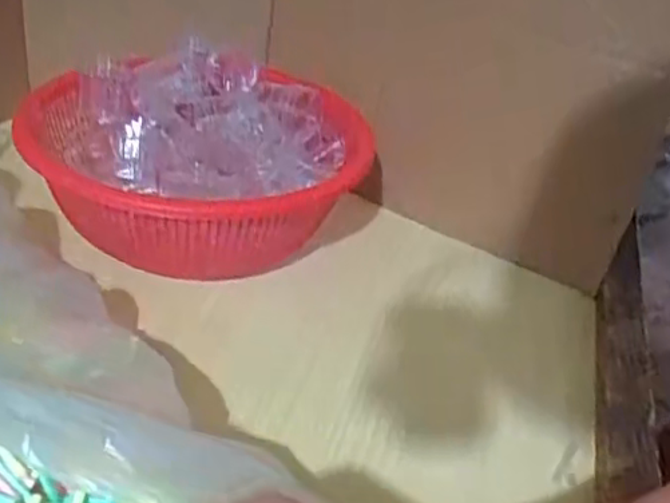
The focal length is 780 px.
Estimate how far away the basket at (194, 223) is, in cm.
60.5
